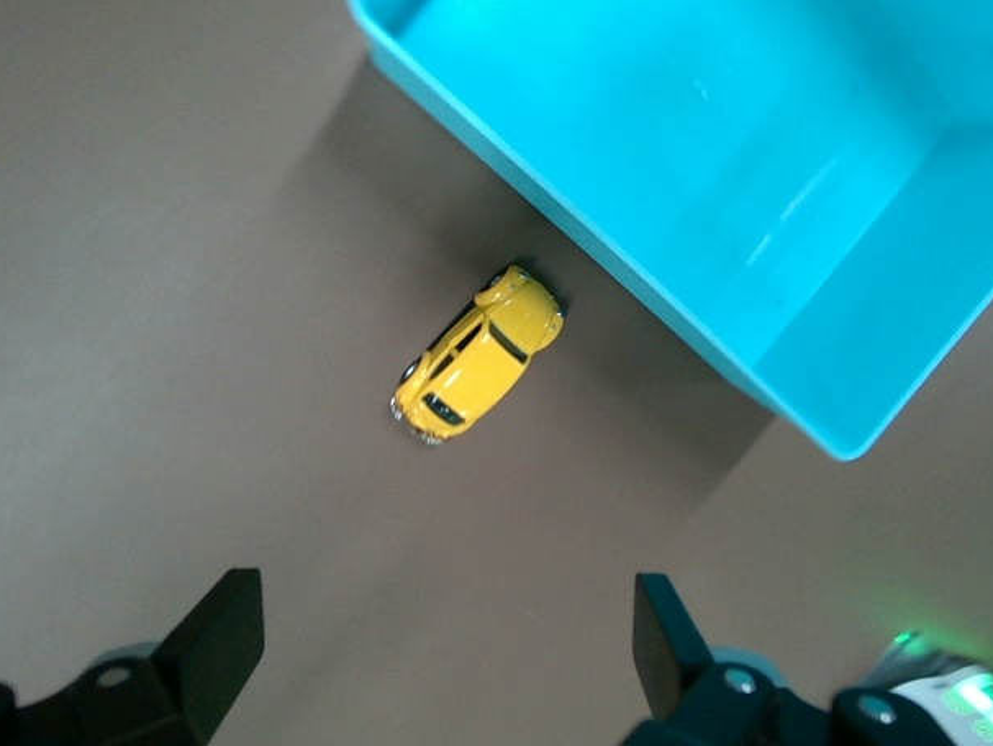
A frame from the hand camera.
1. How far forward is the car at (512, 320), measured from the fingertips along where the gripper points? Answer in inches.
Still 7.5 inches.
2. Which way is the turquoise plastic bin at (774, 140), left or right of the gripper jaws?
Easy: right.
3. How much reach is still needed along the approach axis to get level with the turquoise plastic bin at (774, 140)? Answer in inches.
Roughly 9.4 inches ahead of the tips.
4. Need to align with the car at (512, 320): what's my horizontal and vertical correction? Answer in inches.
Move 0.9 inches to the right and 2.2 inches up.
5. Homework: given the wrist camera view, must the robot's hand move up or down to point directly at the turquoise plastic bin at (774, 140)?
Up, as the camera sees it.
